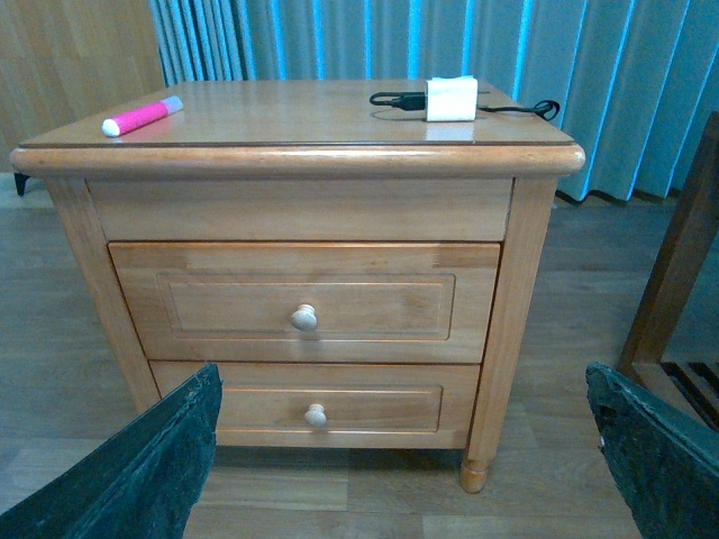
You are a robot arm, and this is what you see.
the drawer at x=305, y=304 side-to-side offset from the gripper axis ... 6 cm to the left.
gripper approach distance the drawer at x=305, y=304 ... 30 cm.
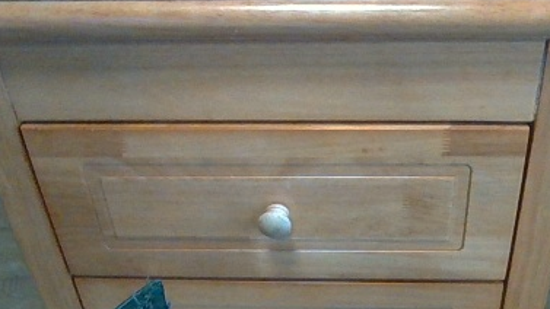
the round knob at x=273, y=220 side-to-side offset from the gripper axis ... 6 cm to the left.
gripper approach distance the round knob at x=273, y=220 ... 28 cm.
